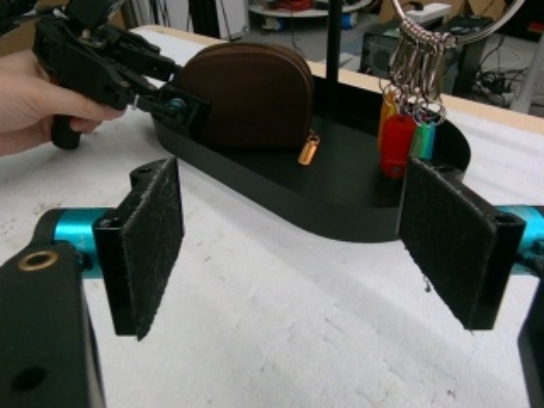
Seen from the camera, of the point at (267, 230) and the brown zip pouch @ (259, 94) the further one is the brown zip pouch @ (259, 94).
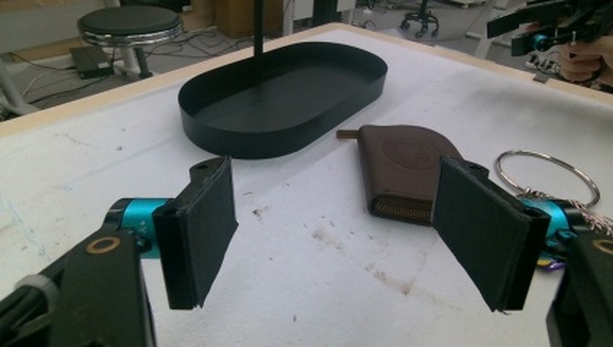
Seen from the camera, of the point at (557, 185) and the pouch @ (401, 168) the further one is the point at (557, 185).
